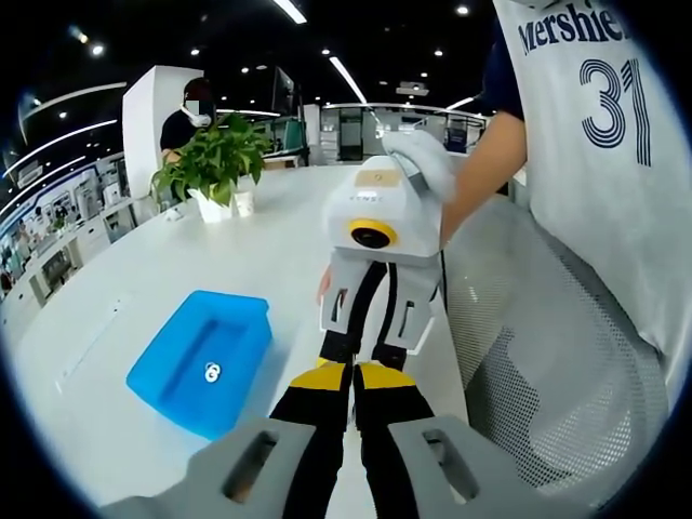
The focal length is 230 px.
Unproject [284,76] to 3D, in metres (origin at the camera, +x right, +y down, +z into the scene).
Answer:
(-0.501, -1.425, 1.274)

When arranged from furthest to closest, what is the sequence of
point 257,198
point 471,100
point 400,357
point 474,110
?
point 474,110 → point 471,100 → point 257,198 → point 400,357

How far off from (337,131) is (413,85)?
2335 mm

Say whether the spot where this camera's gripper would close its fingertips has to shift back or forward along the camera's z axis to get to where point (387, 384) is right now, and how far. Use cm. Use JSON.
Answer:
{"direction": "back", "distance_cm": 2.8}

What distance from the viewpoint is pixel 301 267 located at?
402 millimetres

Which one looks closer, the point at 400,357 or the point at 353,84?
the point at 400,357

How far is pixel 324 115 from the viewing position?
5.147 meters

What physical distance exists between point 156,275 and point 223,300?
306 mm

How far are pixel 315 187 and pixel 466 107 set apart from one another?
19.519 feet

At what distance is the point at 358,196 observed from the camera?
116 millimetres

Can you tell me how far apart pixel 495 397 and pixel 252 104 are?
599.6cm

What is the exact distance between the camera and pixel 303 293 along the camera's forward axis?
339 mm

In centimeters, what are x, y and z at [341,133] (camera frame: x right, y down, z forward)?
(-23.8, -339.3, 537.9)

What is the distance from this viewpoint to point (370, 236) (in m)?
0.126

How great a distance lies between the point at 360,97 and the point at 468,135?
3020 mm

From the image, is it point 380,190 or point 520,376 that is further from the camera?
point 520,376

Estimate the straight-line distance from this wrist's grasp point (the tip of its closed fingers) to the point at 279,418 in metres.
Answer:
0.064

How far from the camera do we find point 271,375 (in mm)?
214

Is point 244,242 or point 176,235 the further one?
point 176,235

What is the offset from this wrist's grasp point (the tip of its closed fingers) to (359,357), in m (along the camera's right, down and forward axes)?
(0.007, 0.047, 0.122)

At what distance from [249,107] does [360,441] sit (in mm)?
5965

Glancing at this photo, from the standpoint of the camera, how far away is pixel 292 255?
442 millimetres

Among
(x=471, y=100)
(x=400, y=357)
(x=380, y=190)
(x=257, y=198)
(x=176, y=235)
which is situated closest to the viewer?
(x=380, y=190)

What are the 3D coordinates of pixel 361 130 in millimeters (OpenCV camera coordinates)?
(302, -3436, 5275)

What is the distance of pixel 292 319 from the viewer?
0.290m

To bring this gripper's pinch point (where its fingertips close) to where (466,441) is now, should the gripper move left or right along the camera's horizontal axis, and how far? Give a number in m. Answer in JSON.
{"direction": "right", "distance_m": 0.029}

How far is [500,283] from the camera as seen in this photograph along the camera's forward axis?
0.820 ft
